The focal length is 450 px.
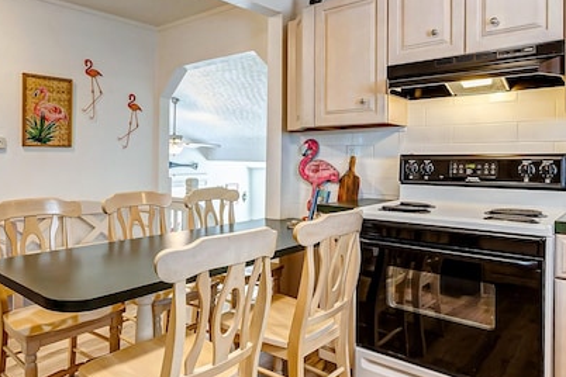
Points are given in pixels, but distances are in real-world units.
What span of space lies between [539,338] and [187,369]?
1.32 m

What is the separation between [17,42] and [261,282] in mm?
2886

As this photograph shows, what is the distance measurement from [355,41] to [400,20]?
0.26m

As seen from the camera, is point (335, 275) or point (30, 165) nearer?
point (335, 275)

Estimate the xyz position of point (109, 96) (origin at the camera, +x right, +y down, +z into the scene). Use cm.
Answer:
(-152, -80, 370)

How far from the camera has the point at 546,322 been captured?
1.79m

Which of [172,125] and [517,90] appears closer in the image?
[517,90]

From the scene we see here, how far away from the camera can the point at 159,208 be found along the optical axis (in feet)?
8.38

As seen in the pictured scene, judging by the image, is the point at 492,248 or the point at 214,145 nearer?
the point at 492,248

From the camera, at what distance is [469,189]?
242 centimetres

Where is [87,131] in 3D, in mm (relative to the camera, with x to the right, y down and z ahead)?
(-1641, -480, 3556)

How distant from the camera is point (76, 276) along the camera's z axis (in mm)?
1396

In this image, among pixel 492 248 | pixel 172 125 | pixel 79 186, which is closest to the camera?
pixel 492 248

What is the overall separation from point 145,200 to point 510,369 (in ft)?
6.11

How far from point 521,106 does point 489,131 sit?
18cm

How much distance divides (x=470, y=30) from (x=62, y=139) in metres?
2.90

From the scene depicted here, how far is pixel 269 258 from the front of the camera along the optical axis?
4.70 ft

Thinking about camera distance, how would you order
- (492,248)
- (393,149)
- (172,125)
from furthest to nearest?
(172,125) → (393,149) → (492,248)

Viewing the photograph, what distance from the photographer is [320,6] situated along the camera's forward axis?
2637 mm

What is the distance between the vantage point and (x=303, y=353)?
1785mm

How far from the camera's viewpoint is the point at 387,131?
2757mm

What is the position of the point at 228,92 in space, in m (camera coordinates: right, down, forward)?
(-0.69, -1.20, 5.48)

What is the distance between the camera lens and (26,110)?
3.14 meters
